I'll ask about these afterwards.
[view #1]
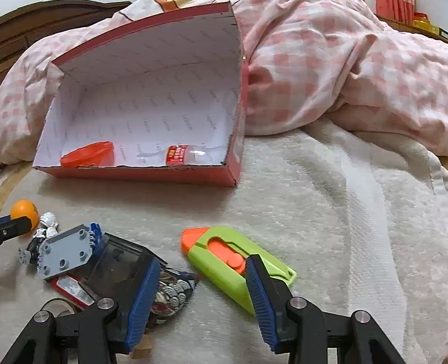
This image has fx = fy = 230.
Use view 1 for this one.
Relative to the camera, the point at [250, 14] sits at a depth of twenty-four centimetres.
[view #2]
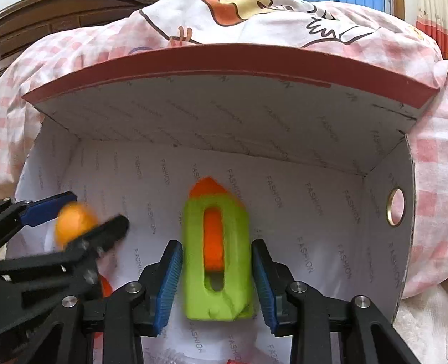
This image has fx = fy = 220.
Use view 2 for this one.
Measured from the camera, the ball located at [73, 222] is thirteen centimetres away.
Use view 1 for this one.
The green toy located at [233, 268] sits fourteen centimetres from the camera.
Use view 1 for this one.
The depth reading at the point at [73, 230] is seventeen centimetres.
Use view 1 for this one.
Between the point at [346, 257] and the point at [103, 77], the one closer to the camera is the point at [346, 257].
